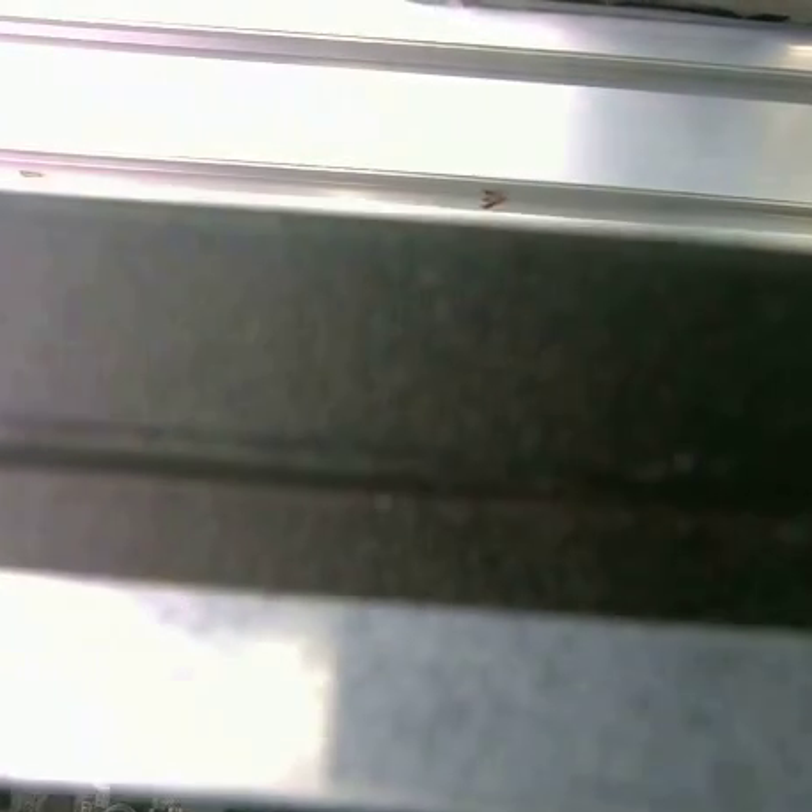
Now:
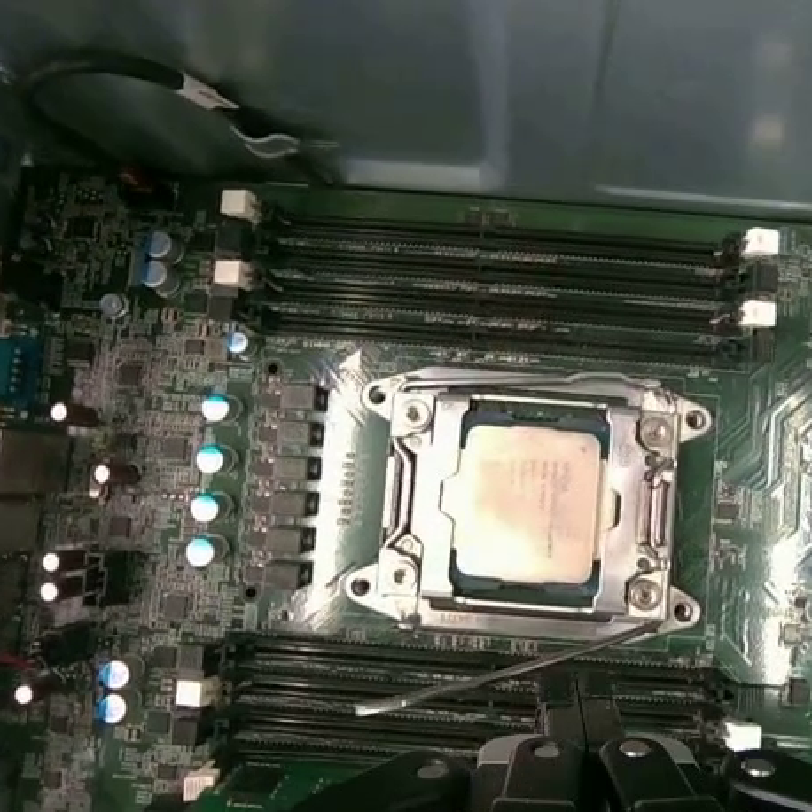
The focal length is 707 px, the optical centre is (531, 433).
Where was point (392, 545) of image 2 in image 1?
out of view
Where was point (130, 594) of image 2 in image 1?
out of view
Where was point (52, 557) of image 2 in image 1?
out of view
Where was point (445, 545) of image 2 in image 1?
out of view
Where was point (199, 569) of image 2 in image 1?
out of view
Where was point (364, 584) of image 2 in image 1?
out of view
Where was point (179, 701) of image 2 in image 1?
out of view
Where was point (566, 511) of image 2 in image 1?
out of view
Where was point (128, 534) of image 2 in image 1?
out of view
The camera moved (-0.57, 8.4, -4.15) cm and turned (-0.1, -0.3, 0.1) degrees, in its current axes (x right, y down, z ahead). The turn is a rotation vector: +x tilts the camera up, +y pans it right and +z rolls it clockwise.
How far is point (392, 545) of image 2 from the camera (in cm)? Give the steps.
In image 1: out of view, so can't triangulate
Depth by eye ~ 20.0 cm
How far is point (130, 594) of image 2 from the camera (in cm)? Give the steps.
In image 1: out of view, so can't triangulate
Depth by eye ~ 20.3 cm
